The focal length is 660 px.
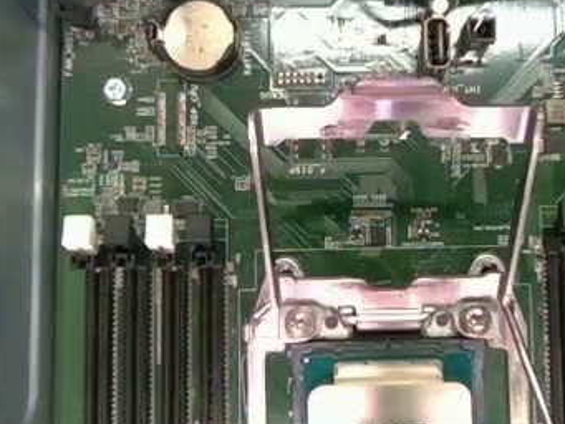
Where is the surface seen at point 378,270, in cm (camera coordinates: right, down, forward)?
(2.7, 1.6, 17.9)

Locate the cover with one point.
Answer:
[333, 121]

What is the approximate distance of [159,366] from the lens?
0.182 metres

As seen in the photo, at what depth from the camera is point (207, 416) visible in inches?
7.13

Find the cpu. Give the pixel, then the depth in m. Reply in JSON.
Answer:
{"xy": [365, 399], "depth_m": 0.170}

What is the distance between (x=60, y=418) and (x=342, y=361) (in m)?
0.077

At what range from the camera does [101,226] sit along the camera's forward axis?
187mm

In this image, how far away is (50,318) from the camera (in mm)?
185

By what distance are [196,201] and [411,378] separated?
0.075 metres

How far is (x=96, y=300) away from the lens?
185 millimetres

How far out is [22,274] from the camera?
177mm

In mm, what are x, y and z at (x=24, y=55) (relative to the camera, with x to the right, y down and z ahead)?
(-66, -41, 177)

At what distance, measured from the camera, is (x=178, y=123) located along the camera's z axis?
0.188 meters

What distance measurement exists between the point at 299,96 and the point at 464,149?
0.160 ft

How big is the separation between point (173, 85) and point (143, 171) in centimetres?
2.6

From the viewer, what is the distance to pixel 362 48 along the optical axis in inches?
7.21
